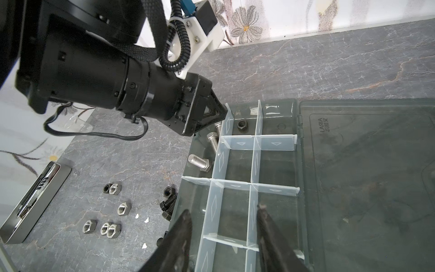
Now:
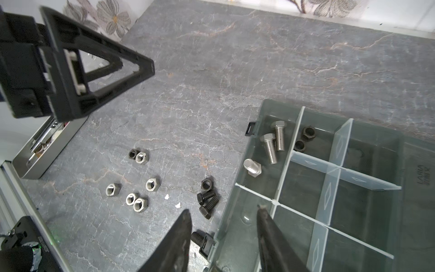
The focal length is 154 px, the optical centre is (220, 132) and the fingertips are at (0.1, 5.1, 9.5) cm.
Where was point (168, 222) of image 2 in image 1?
[139, 239]
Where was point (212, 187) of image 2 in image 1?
[173, 193]
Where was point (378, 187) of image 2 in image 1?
[292, 144]
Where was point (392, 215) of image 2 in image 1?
[299, 159]
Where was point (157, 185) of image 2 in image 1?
[128, 208]
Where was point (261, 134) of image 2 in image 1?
[205, 135]
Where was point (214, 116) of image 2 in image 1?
[173, 135]
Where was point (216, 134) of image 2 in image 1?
[175, 149]
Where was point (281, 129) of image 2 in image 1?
[219, 127]
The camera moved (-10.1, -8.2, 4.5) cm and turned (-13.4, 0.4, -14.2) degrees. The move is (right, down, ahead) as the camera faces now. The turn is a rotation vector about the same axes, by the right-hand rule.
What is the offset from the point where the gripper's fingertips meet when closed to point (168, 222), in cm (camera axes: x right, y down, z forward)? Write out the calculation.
Match in image 1: (139, 239)
Lens distortion: small
With the camera's turn undone = (139, 239) rotated by (13.4, -0.4, 14.2) degrees = (129, 173)
Disparity in y = 173 - 222 = -49 px
Pixels from centre = 173 - 132 = 41 px
Depth = (focal length * move down - pixels from centre * move ahead) / disparity = (154 * (-8.2) - 41 * 4.5) / (-49) = (-1262.8 - 184.5) / (-49) = -1447.3 / (-49) = 29.5 cm
Right of the camera ~ -10.0 cm
Down from the camera ~ 16.3 cm
From the fingertips = (right, down, depth) - fingertips = (-10.0, 16.3, 29.5) - (0.1, 5.1, 9.5) = (-10.1, 11.2, 20.0) cm
Between the fingers? no
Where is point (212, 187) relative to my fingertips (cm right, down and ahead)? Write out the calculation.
Match in image 1: (173, 193)
Lens distortion: small
With the camera's turn undone = (173, 193) rotated by (13.4, -0.4, 14.2) degrees = (166, 142)
Disparity in x = 166 - 212 = -46 px
Pixels from centre = 166 - 220 = -54 px
Depth = (focal length * move right - pixels from centre * move ahead) / disparity = (154 * (-10.1) - (-54) * 4.5) / (-46) = (-1555.4 - (-243)) / (-46) = -1312.4 / (-46) = 28.5 cm
Right of the camera ~ -1.6 cm
Down from the camera ~ 9.5 cm
From the fingertips = (right, down, depth) - fingertips = (-1.6, 9.5, 28.5) - (0.1, 5.1, 9.5) = (-1.7, 4.4, 19.0) cm
Between the fingers? no
